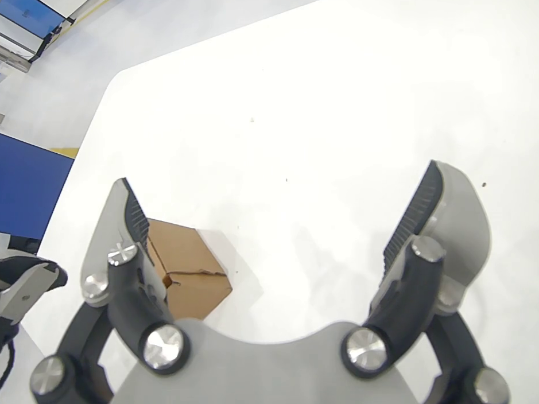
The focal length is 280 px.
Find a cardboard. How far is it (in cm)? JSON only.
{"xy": [193, 276], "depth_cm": 25.1}
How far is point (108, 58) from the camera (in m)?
2.838
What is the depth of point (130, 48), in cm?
259.5
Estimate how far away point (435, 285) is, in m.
0.069
